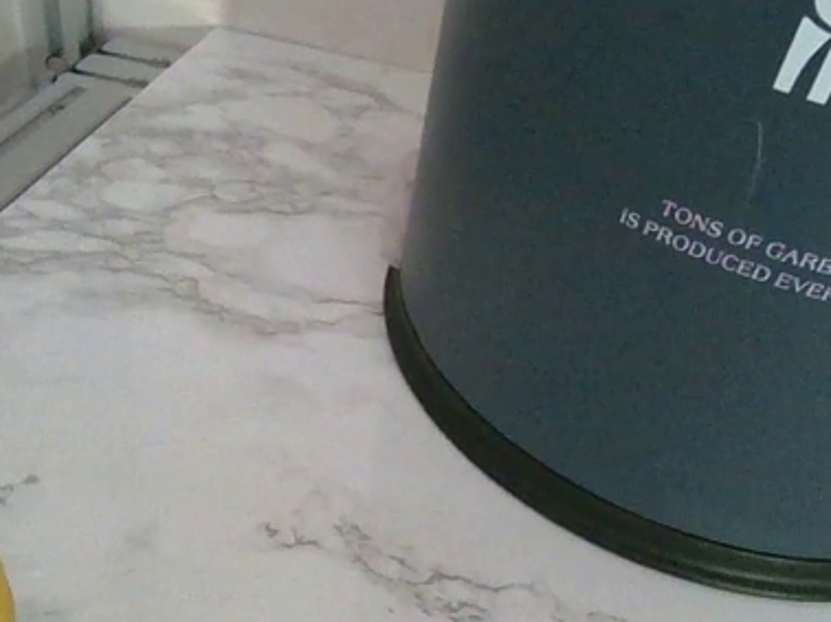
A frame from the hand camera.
<question>Checking: how far is the bin at (768, 170) from my camera right now?
[1] 8.1 cm
[2] 17.4 cm
[3] 11.9 cm
[4] 25.5 cm</question>
<answer>2</answer>
<question>aligned with the bin at (768, 170) within 4 cm?
[1] No
[2] Yes</question>
<answer>1</answer>
